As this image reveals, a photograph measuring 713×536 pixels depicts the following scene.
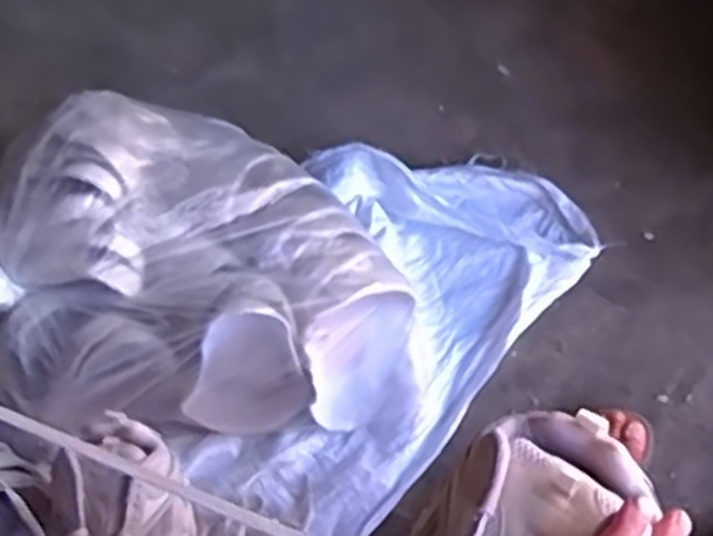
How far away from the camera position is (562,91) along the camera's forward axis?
4.208ft

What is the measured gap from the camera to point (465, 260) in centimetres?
114.6

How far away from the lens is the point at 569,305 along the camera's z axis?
1.097 meters

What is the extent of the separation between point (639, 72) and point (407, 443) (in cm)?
66.8

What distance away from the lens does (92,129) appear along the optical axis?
96.6cm

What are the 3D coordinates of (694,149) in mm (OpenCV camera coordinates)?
(469, -165, 1202)

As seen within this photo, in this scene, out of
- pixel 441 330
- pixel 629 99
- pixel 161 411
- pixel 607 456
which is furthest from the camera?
pixel 629 99

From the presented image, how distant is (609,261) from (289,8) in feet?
2.148

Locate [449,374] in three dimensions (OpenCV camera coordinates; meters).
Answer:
(0.113, 0.128, 1.047)

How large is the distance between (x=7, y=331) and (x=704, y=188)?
0.889 meters

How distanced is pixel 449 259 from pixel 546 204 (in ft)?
0.510

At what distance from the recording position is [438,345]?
42.22 inches

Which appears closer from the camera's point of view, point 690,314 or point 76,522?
point 76,522

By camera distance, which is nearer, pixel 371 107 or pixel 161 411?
pixel 161 411

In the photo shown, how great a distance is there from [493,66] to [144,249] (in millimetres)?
646

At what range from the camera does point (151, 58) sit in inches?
53.24

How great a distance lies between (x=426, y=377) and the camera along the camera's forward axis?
1.036 m

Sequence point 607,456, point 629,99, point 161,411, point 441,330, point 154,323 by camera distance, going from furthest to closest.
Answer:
point 629,99 → point 441,330 → point 161,411 → point 154,323 → point 607,456

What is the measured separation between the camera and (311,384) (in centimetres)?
97.8

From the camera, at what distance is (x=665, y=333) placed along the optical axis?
106.4cm

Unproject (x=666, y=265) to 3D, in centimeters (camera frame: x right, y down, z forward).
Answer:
(40.1, -0.3, 111.6)

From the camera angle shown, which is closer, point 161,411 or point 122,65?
point 161,411

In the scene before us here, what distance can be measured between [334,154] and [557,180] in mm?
306
